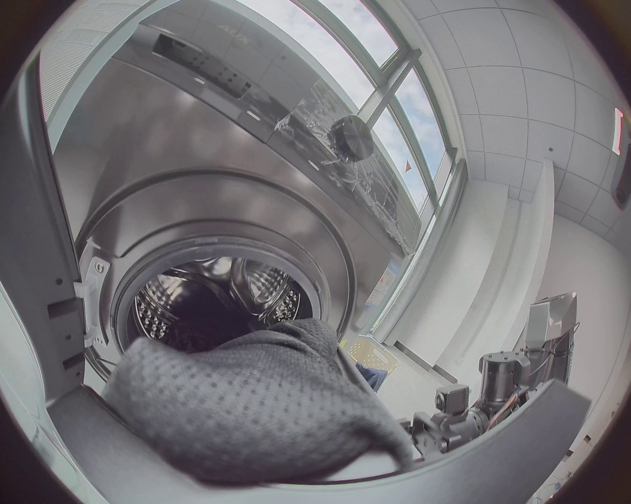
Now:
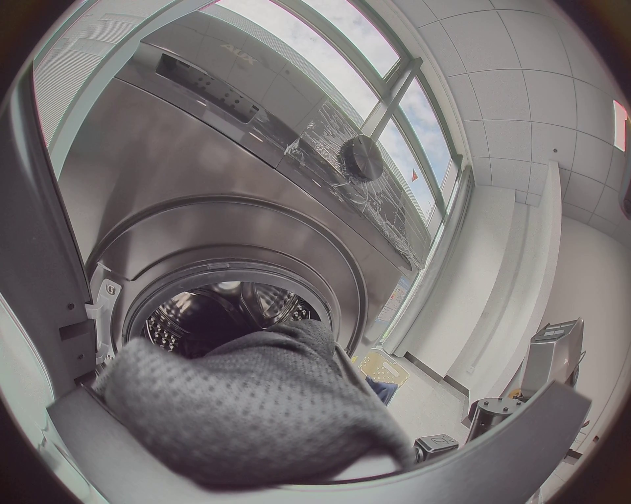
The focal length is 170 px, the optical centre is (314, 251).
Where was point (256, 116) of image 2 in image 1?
[248, 92]
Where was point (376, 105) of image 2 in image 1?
[372, 93]
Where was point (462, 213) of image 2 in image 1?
[454, 206]
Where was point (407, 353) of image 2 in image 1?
[397, 342]
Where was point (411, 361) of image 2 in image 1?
[401, 350]
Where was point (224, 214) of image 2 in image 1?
[214, 188]
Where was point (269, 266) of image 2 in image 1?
[258, 242]
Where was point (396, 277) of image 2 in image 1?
[385, 260]
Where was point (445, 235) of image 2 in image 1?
[436, 227]
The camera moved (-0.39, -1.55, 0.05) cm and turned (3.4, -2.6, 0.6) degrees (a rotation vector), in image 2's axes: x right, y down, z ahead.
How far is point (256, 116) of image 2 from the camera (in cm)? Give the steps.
Same point in image 1: (248, 92)
Lens distortion: too large to triangulate
Estimated depth ≈ 12.6 cm
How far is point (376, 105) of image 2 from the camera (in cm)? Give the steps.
Same point in image 1: (372, 93)
Lens distortion: too large to triangulate
Estimated depth ≈ 102.0 cm
